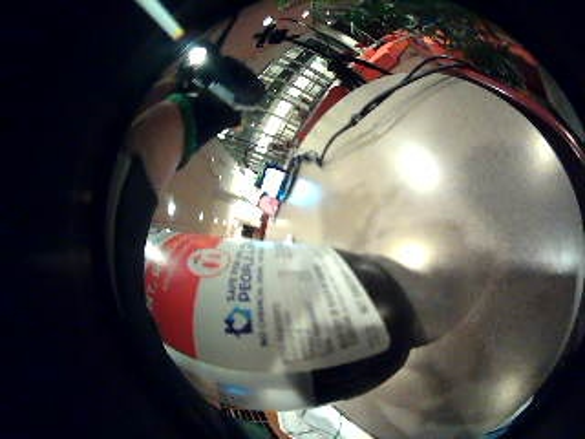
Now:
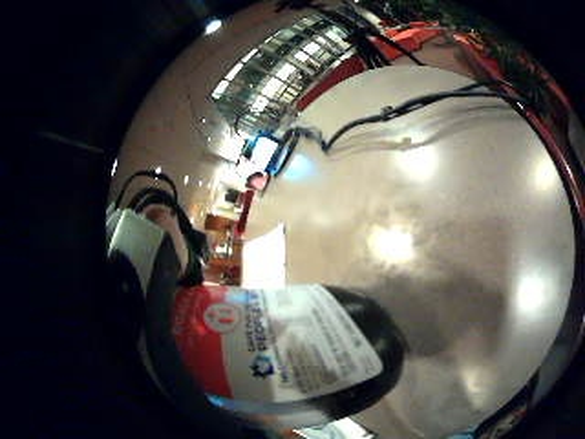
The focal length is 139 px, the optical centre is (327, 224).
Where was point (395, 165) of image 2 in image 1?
[369, 155]
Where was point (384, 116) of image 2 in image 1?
[352, 121]
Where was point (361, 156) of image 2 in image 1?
[345, 159]
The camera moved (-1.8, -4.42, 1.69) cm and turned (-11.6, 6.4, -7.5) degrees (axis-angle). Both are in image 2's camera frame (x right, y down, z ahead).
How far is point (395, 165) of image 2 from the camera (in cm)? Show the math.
Match in image 1: (369, 155)
Lens distortion: too large to triangulate
Depth ≈ 10.8 cm
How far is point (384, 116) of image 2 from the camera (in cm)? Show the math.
Match in image 1: (352, 121)
Lens distortion: too large to triangulate
Depth ≈ 9.6 cm
